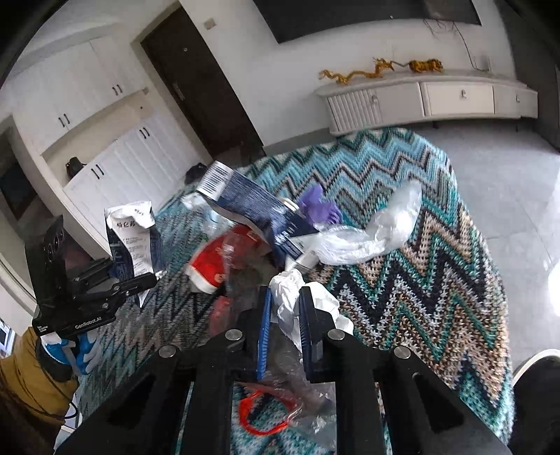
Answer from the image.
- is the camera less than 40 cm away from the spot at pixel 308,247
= yes
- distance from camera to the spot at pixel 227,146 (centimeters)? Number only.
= 241.0
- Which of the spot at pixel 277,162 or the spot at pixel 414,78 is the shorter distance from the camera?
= spot at pixel 277,162
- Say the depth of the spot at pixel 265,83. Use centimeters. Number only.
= 127.2
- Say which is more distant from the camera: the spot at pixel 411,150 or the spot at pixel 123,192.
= spot at pixel 123,192
